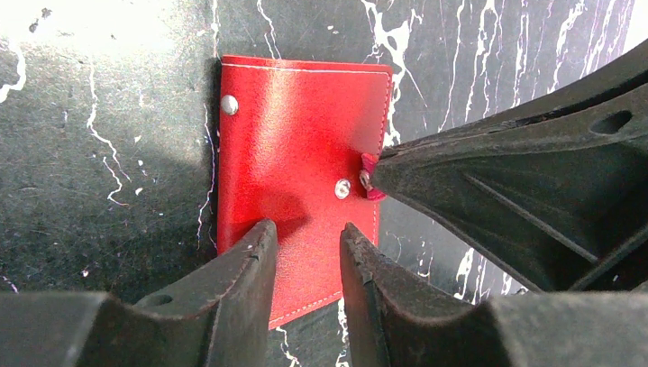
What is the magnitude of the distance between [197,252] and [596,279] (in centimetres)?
13.5

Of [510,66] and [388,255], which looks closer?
[388,255]

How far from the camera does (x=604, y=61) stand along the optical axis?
468mm

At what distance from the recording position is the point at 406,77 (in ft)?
0.682

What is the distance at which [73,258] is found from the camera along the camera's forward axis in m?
0.113

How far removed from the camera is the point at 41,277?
108 mm

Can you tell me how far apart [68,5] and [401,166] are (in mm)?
115

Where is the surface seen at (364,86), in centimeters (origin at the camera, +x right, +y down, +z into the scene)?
(1.7, -4.0, 16.2)

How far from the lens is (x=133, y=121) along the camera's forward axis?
0.117 meters

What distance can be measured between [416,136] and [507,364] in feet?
0.667

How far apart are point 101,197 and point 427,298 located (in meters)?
0.097

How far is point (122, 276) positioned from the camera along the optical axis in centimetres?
12.5

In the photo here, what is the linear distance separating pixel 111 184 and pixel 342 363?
0.555 ft

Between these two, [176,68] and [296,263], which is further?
[296,263]

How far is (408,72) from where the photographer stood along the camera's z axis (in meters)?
0.208

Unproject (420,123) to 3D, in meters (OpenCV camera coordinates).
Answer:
(0.055, -0.034, 0.226)

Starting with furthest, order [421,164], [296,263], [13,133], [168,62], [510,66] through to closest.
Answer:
1. [510,66]
2. [296,263]
3. [421,164]
4. [168,62]
5. [13,133]

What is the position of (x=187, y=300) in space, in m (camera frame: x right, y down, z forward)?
(-0.026, 0.022, 0.073)

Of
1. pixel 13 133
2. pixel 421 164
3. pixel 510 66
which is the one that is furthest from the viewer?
pixel 510 66

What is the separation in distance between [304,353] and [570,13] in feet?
1.219

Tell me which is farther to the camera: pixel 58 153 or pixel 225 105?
pixel 225 105

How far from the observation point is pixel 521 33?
0.294 meters

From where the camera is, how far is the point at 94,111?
0.109m
